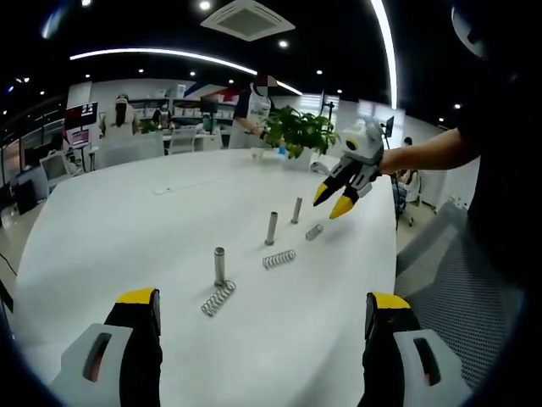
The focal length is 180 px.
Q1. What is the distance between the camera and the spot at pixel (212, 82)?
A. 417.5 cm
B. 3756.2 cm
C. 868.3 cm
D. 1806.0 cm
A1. A

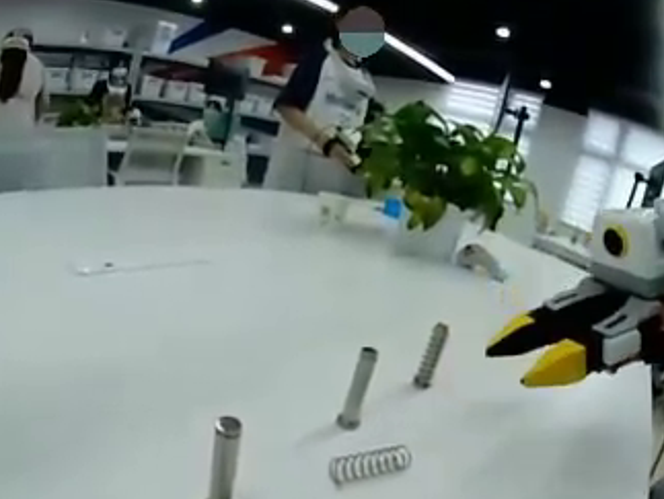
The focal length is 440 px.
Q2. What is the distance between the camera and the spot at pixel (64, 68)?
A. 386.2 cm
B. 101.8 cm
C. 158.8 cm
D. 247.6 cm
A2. A

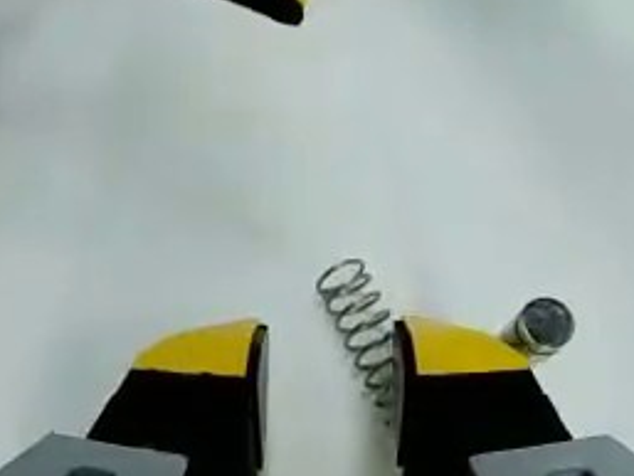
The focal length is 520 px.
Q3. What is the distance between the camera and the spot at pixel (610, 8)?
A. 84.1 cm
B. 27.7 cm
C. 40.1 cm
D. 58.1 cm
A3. B

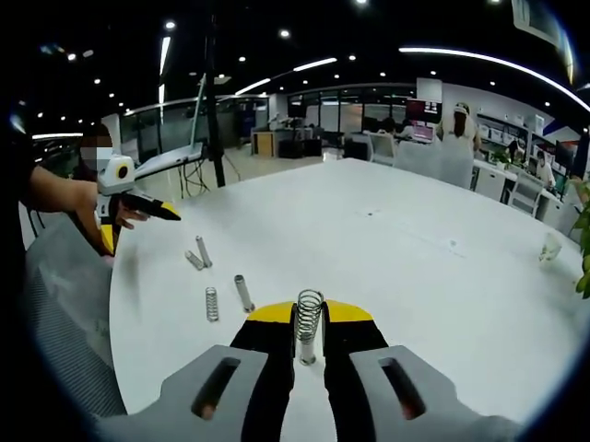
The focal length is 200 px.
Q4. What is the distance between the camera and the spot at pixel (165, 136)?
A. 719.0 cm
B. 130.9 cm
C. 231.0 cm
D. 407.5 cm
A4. D

